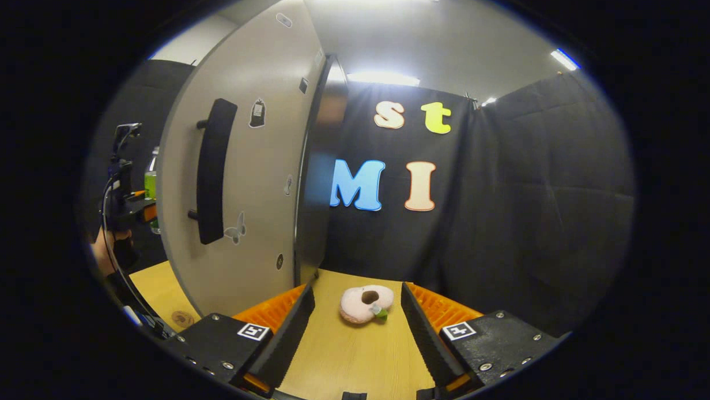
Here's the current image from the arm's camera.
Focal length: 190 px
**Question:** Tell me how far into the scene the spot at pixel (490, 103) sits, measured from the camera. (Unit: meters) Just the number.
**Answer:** 0.70

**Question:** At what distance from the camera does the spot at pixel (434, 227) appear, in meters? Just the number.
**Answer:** 0.89

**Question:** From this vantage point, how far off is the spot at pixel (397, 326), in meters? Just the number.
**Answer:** 0.47

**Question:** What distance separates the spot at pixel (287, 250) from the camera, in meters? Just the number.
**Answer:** 0.40

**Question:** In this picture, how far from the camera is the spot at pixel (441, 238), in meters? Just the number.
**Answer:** 0.89

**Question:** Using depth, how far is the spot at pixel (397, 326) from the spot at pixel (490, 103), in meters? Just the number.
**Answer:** 1.30

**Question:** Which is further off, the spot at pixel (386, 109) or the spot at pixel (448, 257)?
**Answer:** spot at pixel (386, 109)

